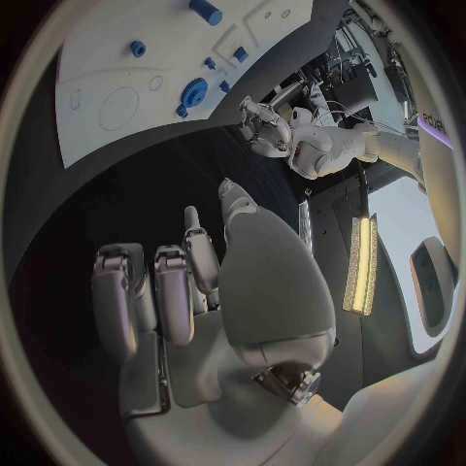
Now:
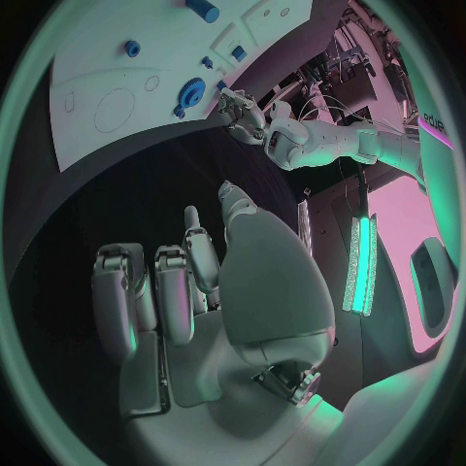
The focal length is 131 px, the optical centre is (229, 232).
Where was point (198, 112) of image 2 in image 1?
[200, 111]
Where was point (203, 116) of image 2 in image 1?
[205, 115]
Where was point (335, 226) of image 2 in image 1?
[336, 227]
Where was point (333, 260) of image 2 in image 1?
[333, 261]
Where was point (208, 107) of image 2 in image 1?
[210, 107]
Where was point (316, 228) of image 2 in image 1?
[317, 229]
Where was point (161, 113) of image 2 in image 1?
[164, 112]
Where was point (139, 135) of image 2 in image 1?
[142, 134]
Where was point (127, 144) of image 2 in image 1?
[131, 142]
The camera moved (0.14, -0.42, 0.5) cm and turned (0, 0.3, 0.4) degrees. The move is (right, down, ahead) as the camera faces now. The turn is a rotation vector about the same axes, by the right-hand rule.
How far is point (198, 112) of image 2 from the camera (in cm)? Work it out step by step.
Same point in image 1: (200, 111)
Lens distortion: too large to triangulate
Estimated depth: about 31.5 cm
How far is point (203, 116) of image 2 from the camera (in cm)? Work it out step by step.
Same point in image 1: (205, 115)
Lens distortion: too large to triangulate
Estimated depth: about 35.6 cm
